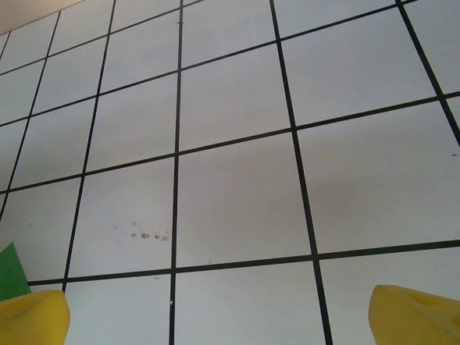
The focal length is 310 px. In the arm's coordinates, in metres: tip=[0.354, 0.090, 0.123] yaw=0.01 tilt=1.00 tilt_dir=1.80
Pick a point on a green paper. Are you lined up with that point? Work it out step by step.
Green paper: at (2, 281)
Where the gripper would land, going straight down: (278, 329)
Offset right in the image ≈ -0.238 m
Offset up in the image ≈ 0.047 m
Image right, in the arm's axes = (cos(yaw), sin(yaw)) = (cos(0.01), sin(0.01)) = (1.000, 0.010)
Image up, in the arm's axes = (-sin(yaw), cos(yaw)) = (-0.010, 1.000)
Move = offset right × image right + offset up × image up = -0.238 × (1.000, 0.010) + 0.047 × (-0.010, 1.000) = (-0.238, 0.045) m
Target = tip + move = (0.354, 0.090) + (-0.238, 0.045) = (0.116, 0.135) m
Length of the move = √((-0.238)² + 0.045²) = 0.242 m
Lined up (within 0.02 m)? 0.242 ≥ 0.02, so no
